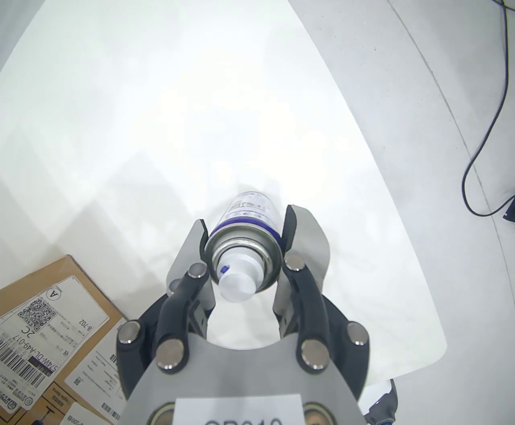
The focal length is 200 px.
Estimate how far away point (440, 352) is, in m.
0.228
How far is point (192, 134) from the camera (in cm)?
18.6
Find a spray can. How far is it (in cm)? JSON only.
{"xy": [247, 241], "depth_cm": 9.2}
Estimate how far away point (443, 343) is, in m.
0.224
